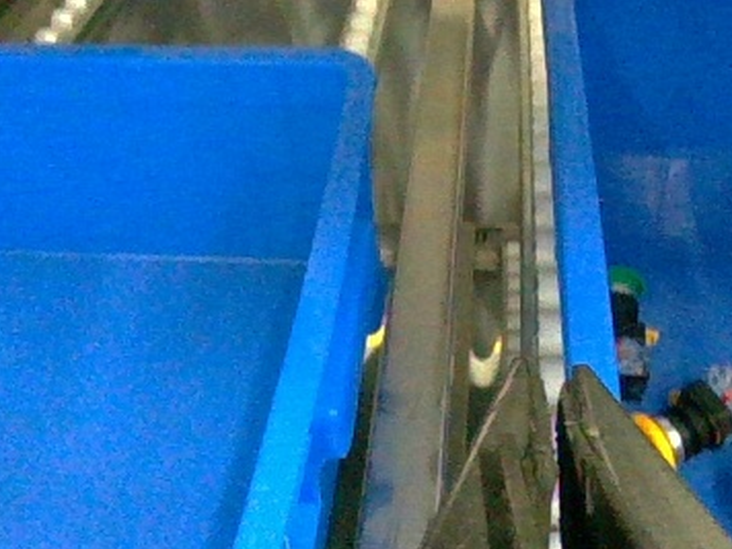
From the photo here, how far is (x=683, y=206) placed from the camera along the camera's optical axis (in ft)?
1.943

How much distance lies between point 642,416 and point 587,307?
4.79 inches

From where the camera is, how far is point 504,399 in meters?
0.090

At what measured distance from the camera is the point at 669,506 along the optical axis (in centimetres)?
7.3

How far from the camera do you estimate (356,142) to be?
414 mm

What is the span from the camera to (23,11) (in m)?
0.855

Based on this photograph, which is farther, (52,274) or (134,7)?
(134,7)

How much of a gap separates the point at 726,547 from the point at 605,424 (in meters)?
0.019

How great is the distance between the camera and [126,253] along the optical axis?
584 mm

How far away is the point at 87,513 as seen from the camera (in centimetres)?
46.8

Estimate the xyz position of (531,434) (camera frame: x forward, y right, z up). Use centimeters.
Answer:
(8.4, 1.7, -1.6)

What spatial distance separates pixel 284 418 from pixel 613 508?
23.8 centimetres

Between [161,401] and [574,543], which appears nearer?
[574,543]

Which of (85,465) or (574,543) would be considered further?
(85,465)

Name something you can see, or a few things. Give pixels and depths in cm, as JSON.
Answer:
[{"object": "rail", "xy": [434, 218], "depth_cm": 53.7}]

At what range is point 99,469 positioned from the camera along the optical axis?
19.08 inches

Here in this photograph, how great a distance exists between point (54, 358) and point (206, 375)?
9.8cm

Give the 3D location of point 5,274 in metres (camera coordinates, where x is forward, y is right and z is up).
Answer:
(0.587, -0.240, 0.002)
